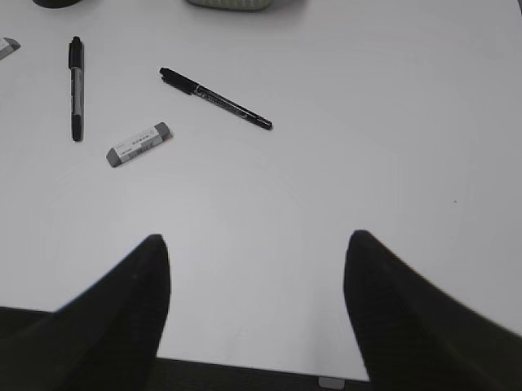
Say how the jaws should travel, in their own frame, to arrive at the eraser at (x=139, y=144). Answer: 11.0 centimeters to the left, then 5.5 centimeters down, then 27.0 centimeters forward
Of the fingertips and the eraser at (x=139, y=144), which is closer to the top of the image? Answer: the eraser at (x=139, y=144)
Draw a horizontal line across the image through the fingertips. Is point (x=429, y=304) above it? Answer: no
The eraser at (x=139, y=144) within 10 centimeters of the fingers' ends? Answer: no
